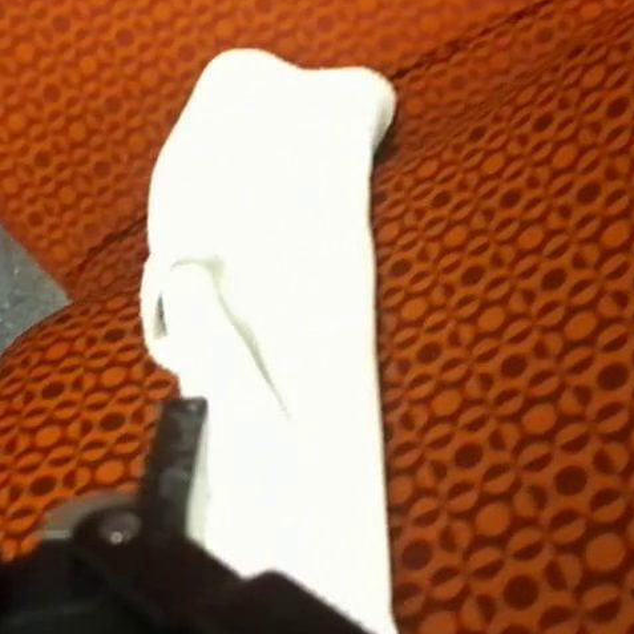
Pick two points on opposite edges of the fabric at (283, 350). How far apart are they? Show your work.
Physical size ≈ 10.3 cm
Endpoints: (149, 352), (375, 349)
Apparent size = √((375 - 149)² + (352 - 349)²) = 226 px
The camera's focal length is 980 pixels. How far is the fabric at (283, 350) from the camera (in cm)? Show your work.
Depth = focal length · physical size / apparent size = 980 · 10.3 / 226 = 44.7 cm
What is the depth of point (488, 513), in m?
0.337
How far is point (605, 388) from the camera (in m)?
0.339
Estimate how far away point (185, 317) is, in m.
0.420
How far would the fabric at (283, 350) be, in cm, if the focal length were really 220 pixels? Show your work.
Depth = focal length · physical size / apparent size = 220 · 10.3 / 226 = 10.0 cm
